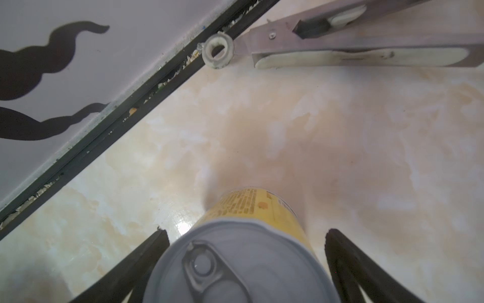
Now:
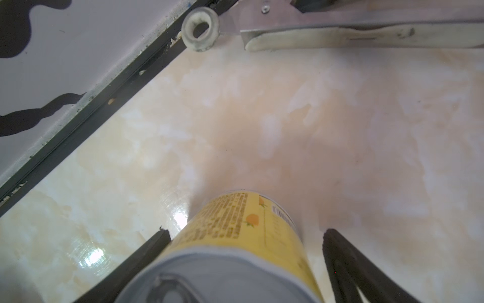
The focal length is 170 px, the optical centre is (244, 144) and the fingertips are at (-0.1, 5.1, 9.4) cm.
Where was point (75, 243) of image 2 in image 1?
[100, 234]
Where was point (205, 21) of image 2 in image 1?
[222, 44]
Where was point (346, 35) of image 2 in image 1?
[339, 56]
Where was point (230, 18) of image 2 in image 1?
[243, 42]
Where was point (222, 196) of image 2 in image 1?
[234, 191]
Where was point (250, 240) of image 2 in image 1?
[263, 215]
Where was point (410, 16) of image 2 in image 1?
[390, 42]
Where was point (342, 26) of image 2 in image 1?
[335, 49]
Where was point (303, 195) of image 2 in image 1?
[305, 191]
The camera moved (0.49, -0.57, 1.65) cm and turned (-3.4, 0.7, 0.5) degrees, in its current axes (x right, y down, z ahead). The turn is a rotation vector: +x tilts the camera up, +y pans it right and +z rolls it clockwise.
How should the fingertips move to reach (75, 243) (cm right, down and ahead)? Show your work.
Match in image 1: (100, 234)
Lens distortion: small
Without the rotation = (100, 234) rotated by (3.4, -0.7, -0.5) degrees = (101, 224)
Disparity in x = 101 - 75 = 26 px
Pixels from centre = 101 - 244 = -143 px
Depth = (focal length * move right - pixels from centre * move ahead) / disparity = (170 * 0.49 - (-143) * 1.65) / 26 = (83.3 - (-235.95)) / 26 = 319.25 / 26 = 12.3 cm
Right of the camera ≈ -12.3 cm
Down from the camera ≈ 6.7 cm
From the fingertips = (right, down, depth) - fingertips = (-12.3, 6.7, 12.3) - (-0.1, 5.1, 9.4) = (-12.2, 1.6, 2.9) cm
Is that point where the fingertips would close? no
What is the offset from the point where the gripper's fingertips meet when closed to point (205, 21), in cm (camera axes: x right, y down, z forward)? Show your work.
Match in image 1: (222, 44)
Lens distortion: small
Without the rotation = (222, 44) rotated by (3.4, -0.7, -0.5) degrees = (218, 30)
Disparity in x = 218 - 205 = 13 px
Pixels from centre = 218 - 244 = -26 px
Depth = (focal length * move right - pixels from centre * move ahead) / disparity = (170 * 0.49 - (-26) * 1.65) / 13 = (83.3 - (-42.9)) / 13 = 126.2 / 13 = 9.7 cm
Right of the camera ≈ -2.2 cm
Down from the camera ≈ -6.5 cm
From the fingertips = (right, down, depth) - fingertips = (-2.2, -6.5, 9.7) - (-0.1, 5.1, 9.4) = (-2.1, -11.6, 0.3) cm
Is that point where the fingertips would close? no
